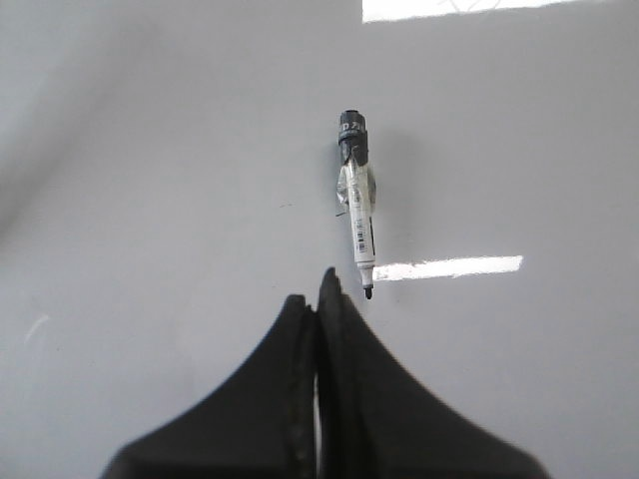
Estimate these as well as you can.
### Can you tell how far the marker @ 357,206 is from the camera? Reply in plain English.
Measured from the camera, the marker @ 357,206 is 351 mm away.

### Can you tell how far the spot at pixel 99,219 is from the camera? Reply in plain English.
Measured from the camera, the spot at pixel 99,219 is 378 mm away.

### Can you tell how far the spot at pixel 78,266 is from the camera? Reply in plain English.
Measured from the camera, the spot at pixel 78,266 is 371 mm away.

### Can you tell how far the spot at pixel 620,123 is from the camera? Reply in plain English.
Measured from the camera, the spot at pixel 620,123 is 382 mm away.

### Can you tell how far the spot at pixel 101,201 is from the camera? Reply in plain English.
Measured from the camera, the spot at pixel 101,201 is 381 mm away.

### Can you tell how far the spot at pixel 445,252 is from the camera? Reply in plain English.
Measured from the camera, the spot at pixel 445,252 is 367 mm away.

